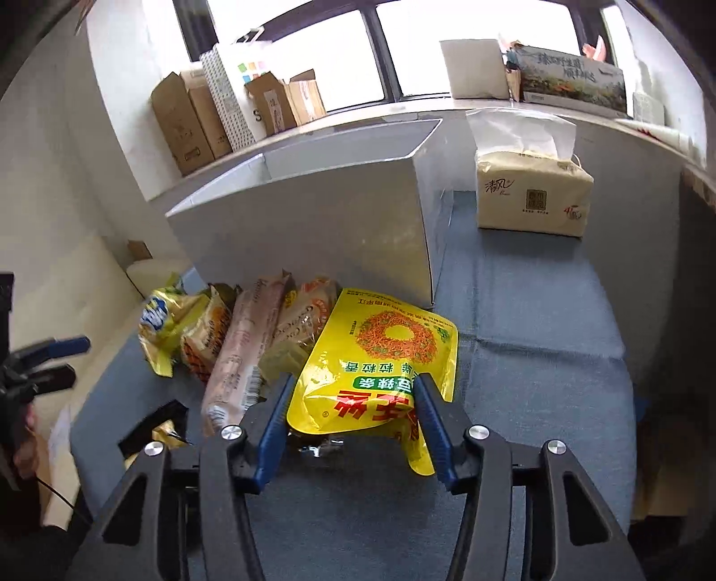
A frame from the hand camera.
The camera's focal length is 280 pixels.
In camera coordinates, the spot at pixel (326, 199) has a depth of 17.6 centimetres.
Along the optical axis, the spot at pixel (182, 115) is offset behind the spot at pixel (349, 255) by 40.1 centimetres.
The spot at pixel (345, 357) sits 13.5 centimetres from the camera.
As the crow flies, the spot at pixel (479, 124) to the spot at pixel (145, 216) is 107.9 centimetres.
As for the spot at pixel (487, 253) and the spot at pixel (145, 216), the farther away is the spot at pixel (145, 216).
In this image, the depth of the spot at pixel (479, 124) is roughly 23.9 centimetres.
